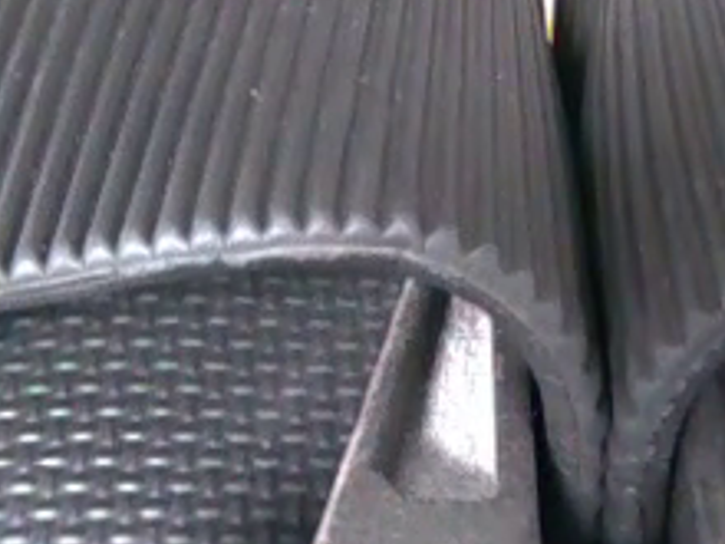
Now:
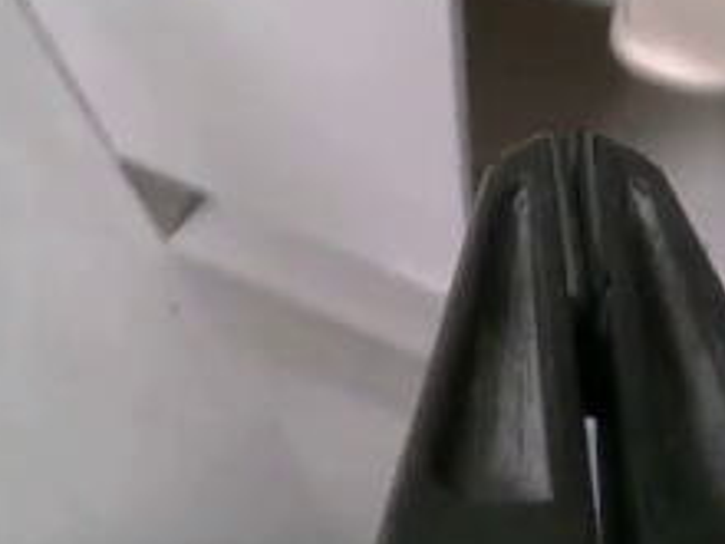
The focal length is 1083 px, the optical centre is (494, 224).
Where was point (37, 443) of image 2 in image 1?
out of view
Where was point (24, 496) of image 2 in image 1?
out of view
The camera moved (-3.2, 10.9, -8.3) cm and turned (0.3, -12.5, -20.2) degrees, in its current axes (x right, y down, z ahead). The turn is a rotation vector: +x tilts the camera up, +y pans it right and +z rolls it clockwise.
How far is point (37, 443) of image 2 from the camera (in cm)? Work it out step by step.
Same point in image 1: out of view, so can't triangulate
Depth ≈ 82.7 cm
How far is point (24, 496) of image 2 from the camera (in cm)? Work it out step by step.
Same point in image 1: out of view, so can't triangulate
Depth ≈ 81.1 cm
